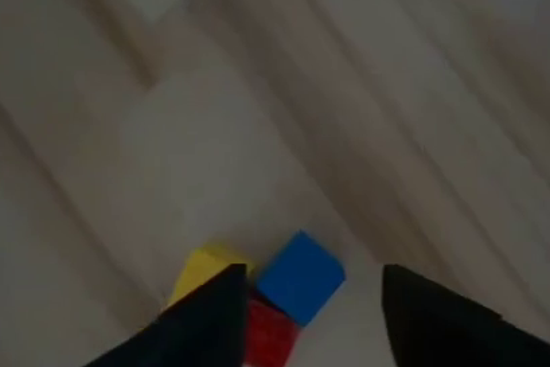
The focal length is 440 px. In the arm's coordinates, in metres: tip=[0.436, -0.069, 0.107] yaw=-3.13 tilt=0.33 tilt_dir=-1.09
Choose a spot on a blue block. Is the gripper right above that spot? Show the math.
Blue block: pixel (301, 278)
Going straight down, the gripper lands at: (333, 229)
Gap right in the picture ≈ -0.012 m
Gap up in the picture ≈ -0.019 m
Picture right, in the arm's axes = (cos(yaw), sin(yaw)) = (cos(-3.13), sin(-3.13)) = (-1.000, -0.012)
Picture up, in the arm's axes = (-sin(yaw), cos(yaw)) = (0.012, -1.000)
Move = gap right * picture right + gap up * picture up = -0.012 * (-1.000, -0.012) + (-0.019) * (0.012, -1.000) = (0.012, 0.019) m
Goal = tip + move = (0.436, -0.069) + (0.012, 0.019) = (0.448, -0.050) m
Distance to move = sqrt(0.012^2 + 0.019^2) = 0.022 m
Lined up (within 0.02 m)? 0.022 >= 0.02, so no
